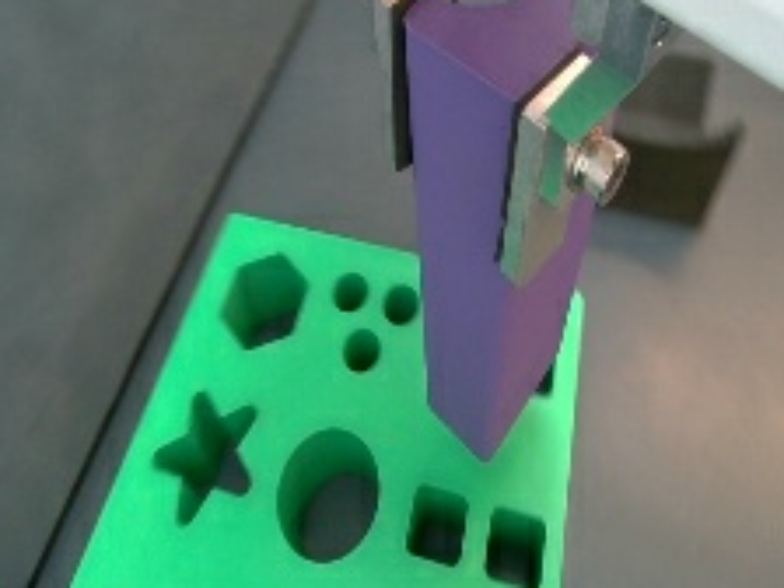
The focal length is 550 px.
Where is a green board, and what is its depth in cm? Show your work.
Pixel: (292, 376)
Edges: (117, 479), (563, 517)
Apparent span = sqrt((563 - 117)^2 + (517 - 479)^2) = 448 px
Actual span ≈ 23.2 cm
Distance from the camera = focal length * actual span / apparent span = 550 * 23.2 / 448 = 28.5 cm
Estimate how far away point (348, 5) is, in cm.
53.5
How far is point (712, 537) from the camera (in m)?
0.314
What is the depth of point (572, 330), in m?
0.317
